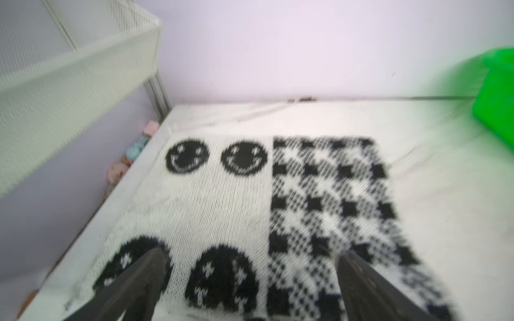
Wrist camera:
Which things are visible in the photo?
A black and white patterned cloth on a white surface, a bright green object, a whitish mesh-like object, some small pastel-coloured items, a pale wall and dark gripper fingers are visible.
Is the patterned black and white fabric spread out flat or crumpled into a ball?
Spread out flat
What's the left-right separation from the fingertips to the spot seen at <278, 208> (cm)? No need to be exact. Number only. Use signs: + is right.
+3
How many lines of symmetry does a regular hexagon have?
A regular hexagon has six lines of symmetry.
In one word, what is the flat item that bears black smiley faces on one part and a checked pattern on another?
Cloth
